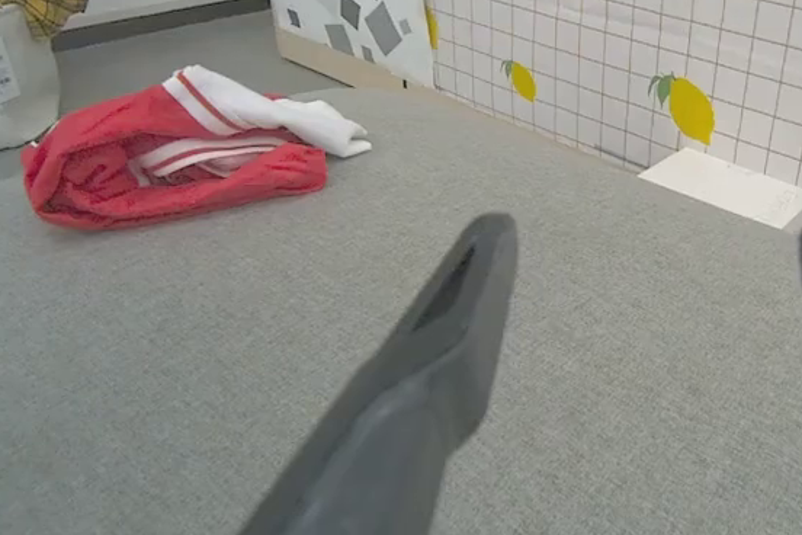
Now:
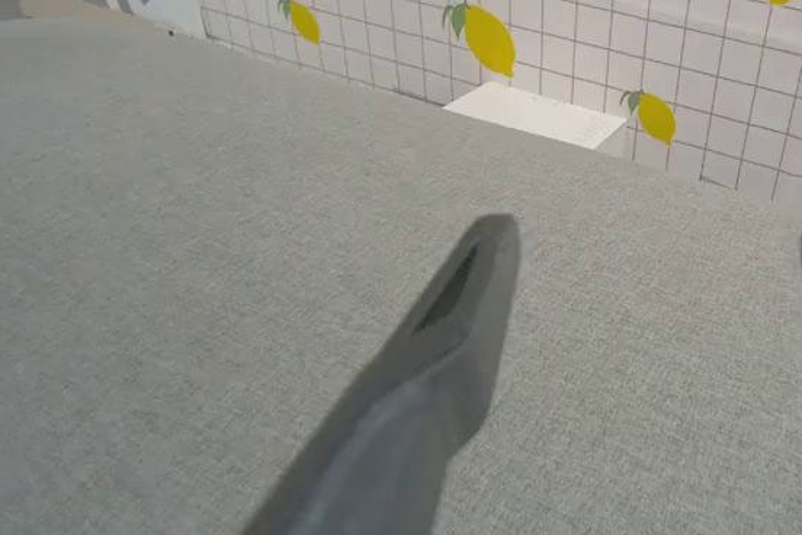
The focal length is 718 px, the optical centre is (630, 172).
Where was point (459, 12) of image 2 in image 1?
[666, 83]
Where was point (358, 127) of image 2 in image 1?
[640, 216]
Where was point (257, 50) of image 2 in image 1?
[478, 101]
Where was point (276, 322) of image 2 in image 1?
[624, 396]
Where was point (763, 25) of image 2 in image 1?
out of view
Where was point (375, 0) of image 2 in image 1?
[589, 66]
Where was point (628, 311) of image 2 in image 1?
out of view
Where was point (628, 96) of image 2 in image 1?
out of view
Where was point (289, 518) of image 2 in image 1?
on the gripper
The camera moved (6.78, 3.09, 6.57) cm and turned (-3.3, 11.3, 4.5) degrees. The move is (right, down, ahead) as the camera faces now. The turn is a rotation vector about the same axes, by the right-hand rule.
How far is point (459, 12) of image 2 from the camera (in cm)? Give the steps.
In image 1: (666, 83)
Lens distortion: small
Corrected for the turn = (666, 83) rotated by (3.3, -11.3, -4.5) degrees = (514, 42)
Shift in x = 514 - 459 = 55 px
Pixels from centre = 514 - 630 = -116 px
Depth = (focal length * move right - pixels from centre * move ahead) / shift = (718 * 6.78 - (-116) * 6.57) / 55 = (4868.04 - (-762.12)) / 55 = 5630.16 / 55 = 102.4 cm
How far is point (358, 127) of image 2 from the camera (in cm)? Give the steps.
In image 1: (640, 216)
Lens distortion: small
Corrected for the turn = (640, 216) rotated by (3.3, -11.3, -4.5) degrees = (499, 180)
Shift in x = 499 - 358 = 141 px
Pixels from centre = 499 - 630 = -131 px
Depth = (focal length * move right - pixels from centre * move ahead) / shift = (718 * 6.78 - (-131) * 6.57) / 141 = (4868.04 - (-860.67)) / 141 = 5728.71 / 141 = 40.6 cm
